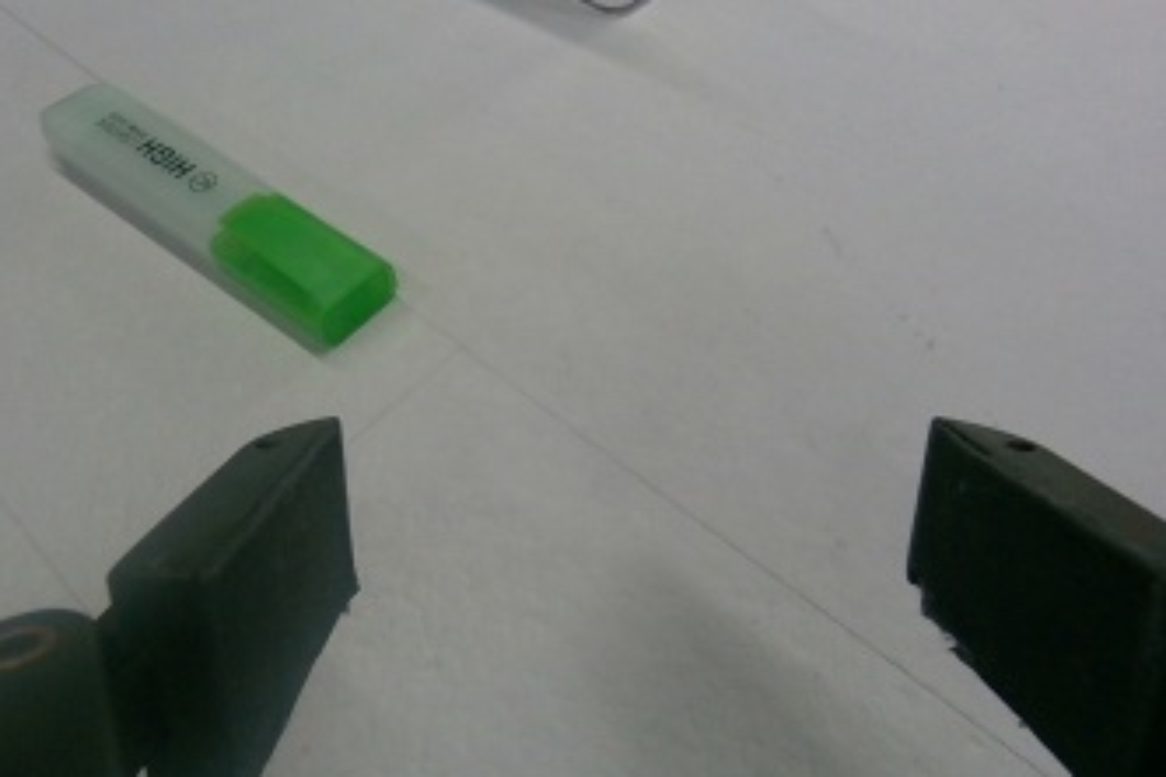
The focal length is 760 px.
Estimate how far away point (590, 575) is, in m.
0.149
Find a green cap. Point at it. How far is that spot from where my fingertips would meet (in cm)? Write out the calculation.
Where the fingertips would meet: at (622, 463), depth ≈ 11.2 cm
Green cap: at (306, 267), depth ≈ 17.4 cm
Ahead = object depth − fingertip depth = 17.4 − 11.2 = 6.2 cm
Right of the fingertips ≈ -6.8 cm
Down from the fingertips ≈ -4.1 cm
Distance = √(ahead² + right² + down²) = √(6.2² + (-6.8)² + (-4.1)²) = 10.1 cm
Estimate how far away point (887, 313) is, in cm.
18.1
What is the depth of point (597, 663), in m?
0.140
